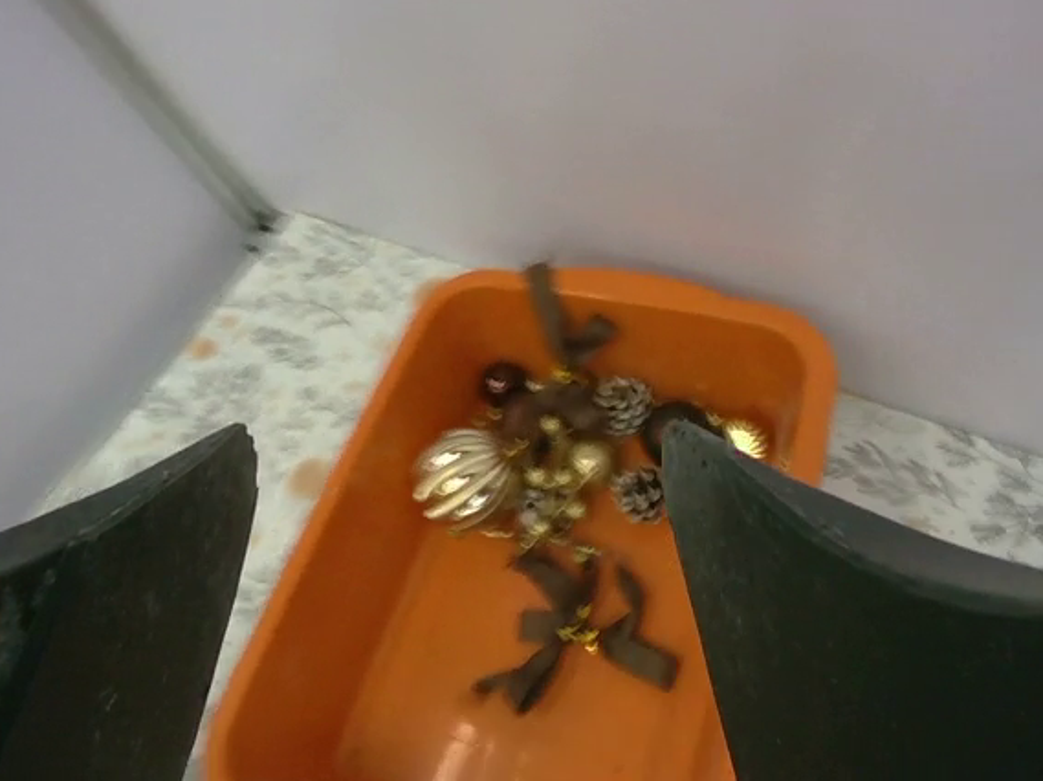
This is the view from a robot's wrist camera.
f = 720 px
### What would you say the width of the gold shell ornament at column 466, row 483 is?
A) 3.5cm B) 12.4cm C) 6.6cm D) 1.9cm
C)

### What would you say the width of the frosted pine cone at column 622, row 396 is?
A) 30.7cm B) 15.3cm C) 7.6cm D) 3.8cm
D)

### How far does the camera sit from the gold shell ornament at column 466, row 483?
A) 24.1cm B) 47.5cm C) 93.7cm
B)

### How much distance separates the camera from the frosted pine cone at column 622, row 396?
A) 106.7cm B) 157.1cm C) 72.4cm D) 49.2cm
D)

